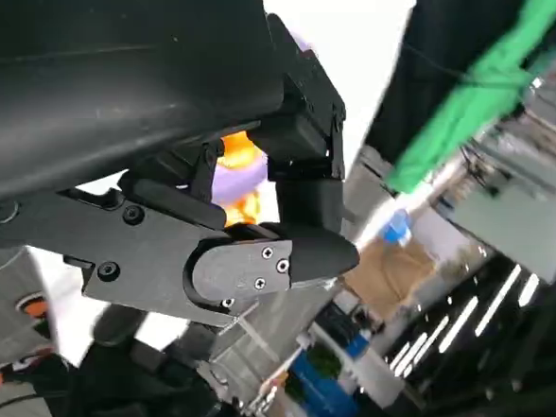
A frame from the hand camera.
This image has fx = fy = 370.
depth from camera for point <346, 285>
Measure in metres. 1.37
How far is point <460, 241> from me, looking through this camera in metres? 5.58
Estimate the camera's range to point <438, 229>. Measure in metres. 5.73
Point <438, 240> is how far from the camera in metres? 5.67
